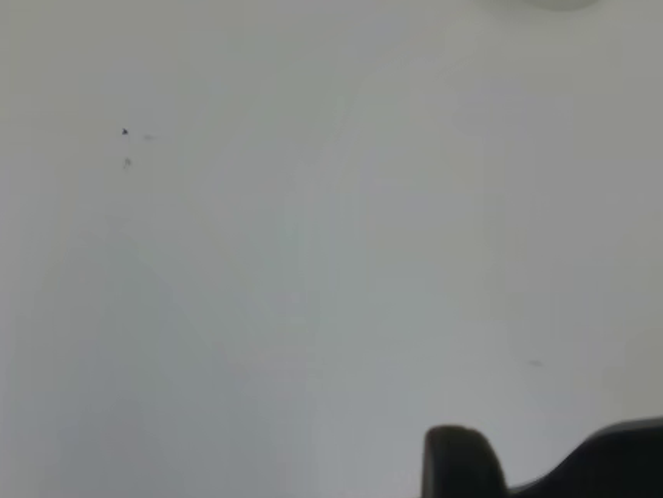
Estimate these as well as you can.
In this picture, how far from the camera is the spot at pixel (503,105) in millimeters? Reply in plain English.
Answer:
Depth: 574 millimetres.
What's the depth of the spot at pixel (127,119) in this frame in millimeters? Reply in plain English.
Answer:
About 565 millimetres.
How far off is the spot at pixel (181,237) from whoever took this picture in millimeters? Reply in plain English.
Answer:
Roughly 531 millimetres.
Estimate, in the real 3D scene, the distance from the spot at pixel (503,105) to the spot at pixel (67,14). Give it in millimeters. Reply in plain English.
Answer:
They're about 276 millimetres apart.
Does the spot at pixel (441,402) or the spot at pixel (223,51) sit farther from the camera? Reply in plain English.
Answer:
The spot at pixel (223,51), it's more distant.
How much distance separates the camera from the spot at pixel (113,198) in millimeters? Reply in plain English.
Answer:
Close to 541 millimetres.
How far does the camera sit from the spot at pixel (67,14) in millimeters? Reply in plain English.
Answer:
Roughly 597 millimetres from the viewpoint.
